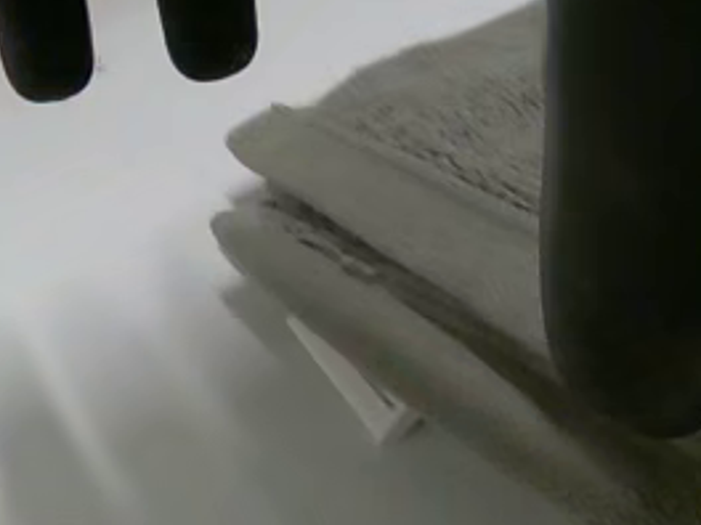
Question: I need the actual distance from pixel <25, 141> to pixel <184, 102>, not the on-screen one. Report lengths in centimetres. No need to be exact. Answer in a sentence.
Answer: The direct distance between pixel <25, 141> and pixel <184, 102> works out to 7 cm.

Question: Please verify whether the lens is less than 40 cm from pixel <126, 49>.
Answer: no

Question: Could you estimate how far pixel <176, 149> is from the camera, in centimetres? No need to be exact. Answer in a sentence.
Answer: The depth of pixel <176, 149> is 37 cm.

Question: Roughly how far is pixel <126, 49> from pixel <46, 176> in the actual scene, in centimetres? No need to be exact. Answer in a sentence.
Answer: As the crow flies, pixel <126, 49> to pixel <46, 176> is 12 cm.

